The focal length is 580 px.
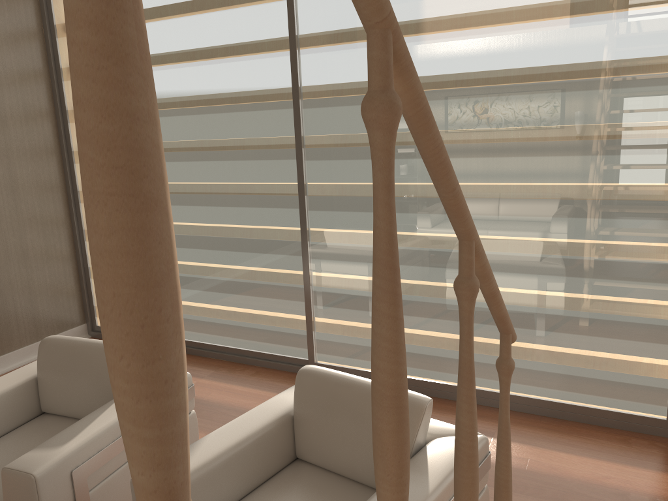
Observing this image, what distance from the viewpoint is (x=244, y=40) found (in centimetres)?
371

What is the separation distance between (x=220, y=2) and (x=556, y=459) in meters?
3.33

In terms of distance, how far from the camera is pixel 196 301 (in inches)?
172

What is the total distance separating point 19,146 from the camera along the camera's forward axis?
4345 mm

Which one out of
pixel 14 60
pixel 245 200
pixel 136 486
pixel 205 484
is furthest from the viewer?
pixel 14 60

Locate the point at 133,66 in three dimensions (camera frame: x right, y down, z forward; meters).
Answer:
(-0.12, -0.11, 0.33)

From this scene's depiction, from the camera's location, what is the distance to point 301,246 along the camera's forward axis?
150 inches

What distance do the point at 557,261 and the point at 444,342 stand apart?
0.83 m

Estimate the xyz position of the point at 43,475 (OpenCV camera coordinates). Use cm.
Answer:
(-100, 77, 198)

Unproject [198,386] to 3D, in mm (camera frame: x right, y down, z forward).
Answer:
(-914, 919, 3908)

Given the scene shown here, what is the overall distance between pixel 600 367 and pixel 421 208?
1302 millimetres

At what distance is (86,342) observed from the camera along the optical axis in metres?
2.73

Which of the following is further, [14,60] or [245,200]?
[14,60]

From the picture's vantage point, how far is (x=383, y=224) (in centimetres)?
73

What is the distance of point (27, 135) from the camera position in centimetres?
440

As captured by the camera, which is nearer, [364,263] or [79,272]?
[364,263]

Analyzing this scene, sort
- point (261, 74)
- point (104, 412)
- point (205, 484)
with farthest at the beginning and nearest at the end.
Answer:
point (261, 74)
point (104, 412)
point (205, 484)

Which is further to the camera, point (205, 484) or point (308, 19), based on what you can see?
point (308, 19)

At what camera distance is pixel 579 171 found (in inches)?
116

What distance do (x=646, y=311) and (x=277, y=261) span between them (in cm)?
223

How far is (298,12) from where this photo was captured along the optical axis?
3476mm

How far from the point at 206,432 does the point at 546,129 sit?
249 cm

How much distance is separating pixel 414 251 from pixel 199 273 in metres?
1.71
